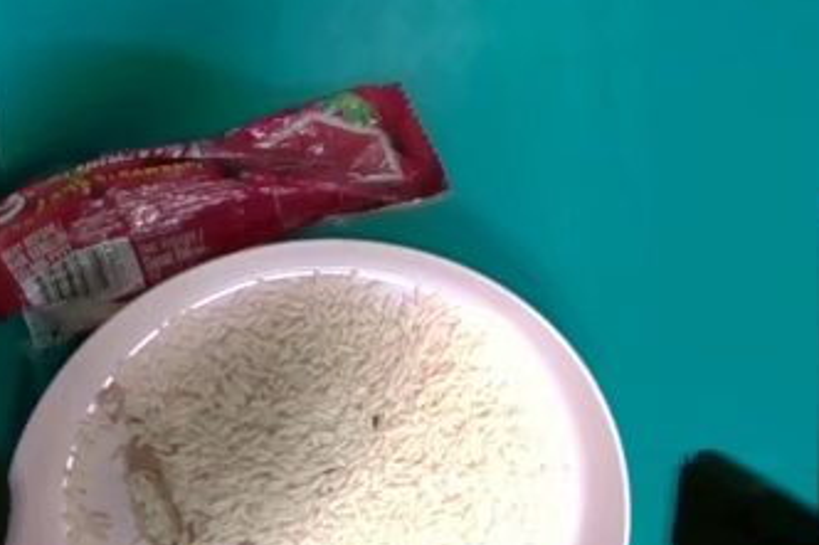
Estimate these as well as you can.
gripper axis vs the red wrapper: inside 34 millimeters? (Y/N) N
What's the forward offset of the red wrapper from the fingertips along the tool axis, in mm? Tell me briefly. Looking down the gripper's axis, the fingertips are behind the red wrapper by 127 millimeters.
